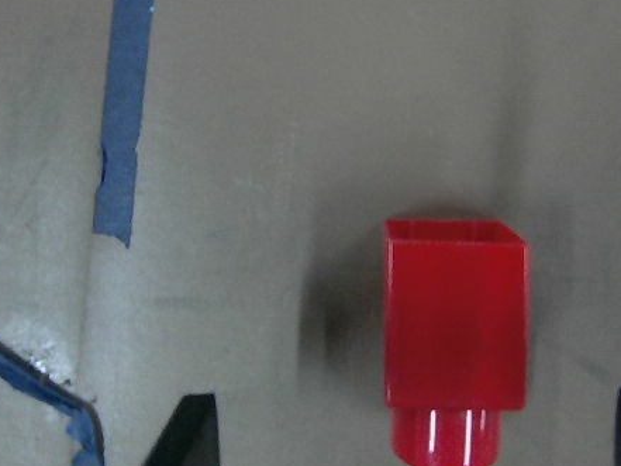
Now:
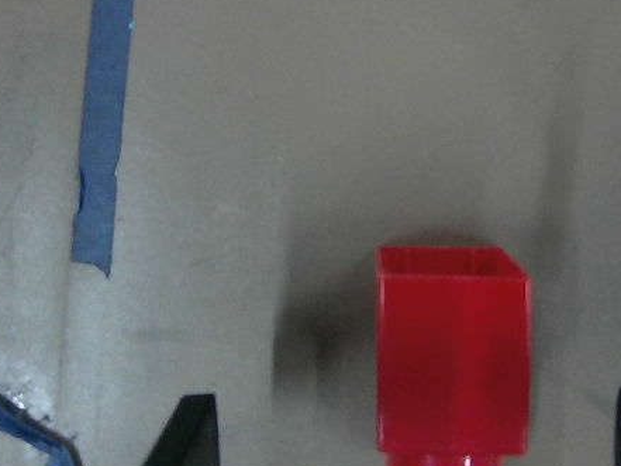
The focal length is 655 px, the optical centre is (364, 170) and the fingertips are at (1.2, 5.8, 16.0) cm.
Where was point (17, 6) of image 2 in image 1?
out of view
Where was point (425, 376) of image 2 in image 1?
[430, 335]
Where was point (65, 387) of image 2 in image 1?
[86, 353]
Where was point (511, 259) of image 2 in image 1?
[510, 230]
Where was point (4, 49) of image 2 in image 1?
[30, 31]
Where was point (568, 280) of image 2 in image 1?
[563, 252]
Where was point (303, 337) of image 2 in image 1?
[314, 304]
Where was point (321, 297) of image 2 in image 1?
[331, 267]
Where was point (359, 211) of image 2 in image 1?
[367, 186]
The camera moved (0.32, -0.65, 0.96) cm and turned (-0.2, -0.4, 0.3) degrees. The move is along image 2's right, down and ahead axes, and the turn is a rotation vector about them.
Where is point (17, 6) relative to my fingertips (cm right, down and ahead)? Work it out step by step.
In image 1: out of view, so can't triangulate
Depth by eye ~ 16.0 cm
Right of the camera = (x - centre x) * depth / focal length = (17 - 364) * 16.0 / 655 = -8.5 cm
Down from the camera = (y - centre y) * depth / focal length = (6 - 170) * 16.0 / 655 = -4.0 cm
From the fingertips = (right, down, depth) - fingertips = (-8.5, -4.0, 16.0) - (1.2, 5.8, 16.0) = (-9.7, -9.8, 0.0) cm
If I closed now, would that point be between the fingertips? no
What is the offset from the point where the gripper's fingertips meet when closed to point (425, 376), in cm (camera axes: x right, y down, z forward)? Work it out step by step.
In image 1: (430, 335)
Lens distortion: small
Corrected for the turn = (430, 335) rotated by (0.2, 0.4, -0.3) degrees = (435, 332)
Shift in y = 332 - 376 = -44 px
Pixels from centre = 332 - 170 = 162 px
Depth = (focal length * move down - pixels from centre * move ahead) / shift = (655 * (-0.65) - 162 * 0.96) / (-44) = (-425.75 - 155.52) / (-44) = -581.27 / (-44) = 13.2 cm
Right of the camera = (x - centre x) * depth / focal length = (425 - 364) * 13.2 / 655 = 1.2 cm
Down from the camera = (y - centre y) * depth / focal length = (376 - 170) * 13.2 / 655 = 4.2 cm
From the fingertips = (right, down, depth) - fingertips = (1.2, 4.2, 13.2) - (1.2, 5.8, 16.0) = (0.0, -1.6, -2.8) cm
If I closed now, would that point be between the fingertips? no
